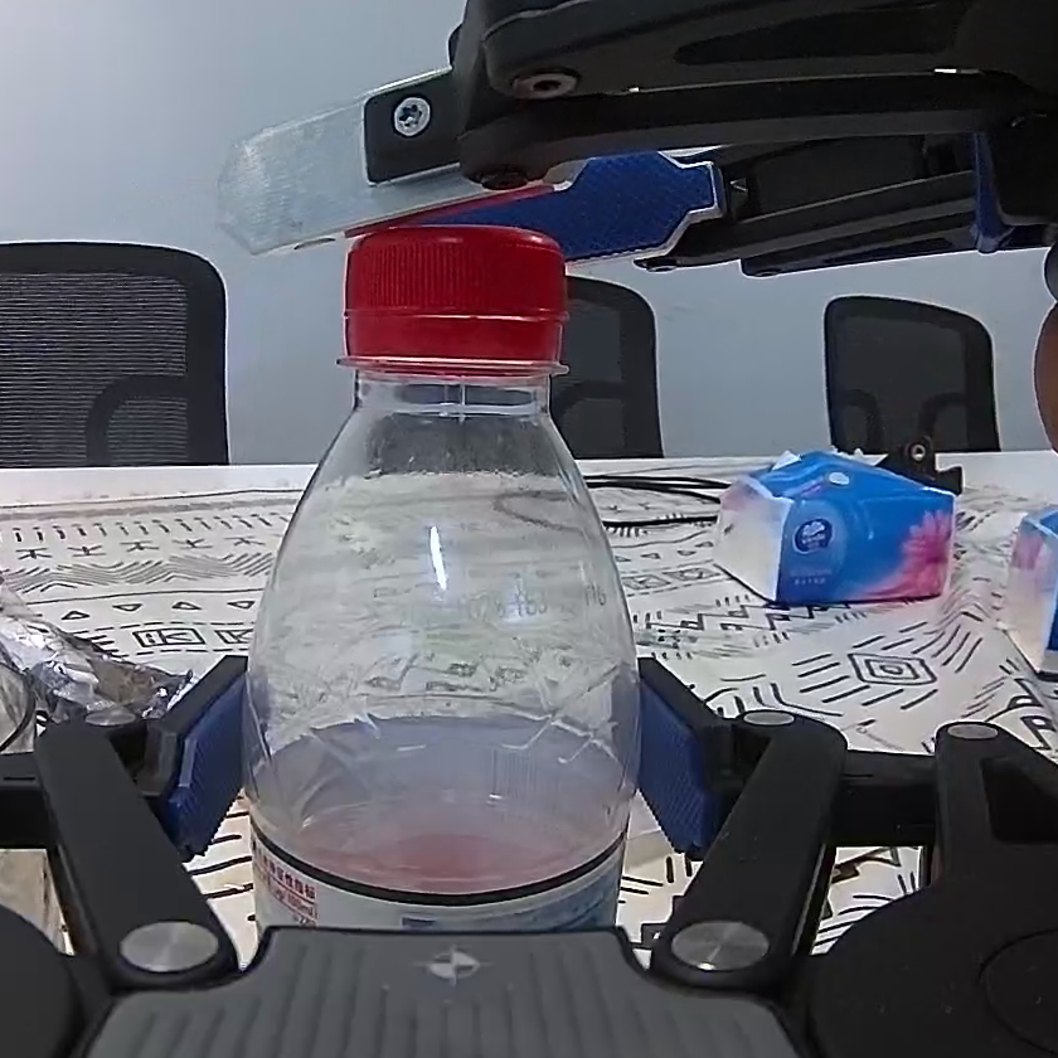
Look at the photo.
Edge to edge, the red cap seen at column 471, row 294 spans 1.8 centimeters.
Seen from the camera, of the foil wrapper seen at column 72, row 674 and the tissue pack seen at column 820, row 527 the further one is the tissue pack.
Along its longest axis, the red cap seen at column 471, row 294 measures 3.1 centimeters.
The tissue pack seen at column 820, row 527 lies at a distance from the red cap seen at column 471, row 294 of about 48.3 centimeters.
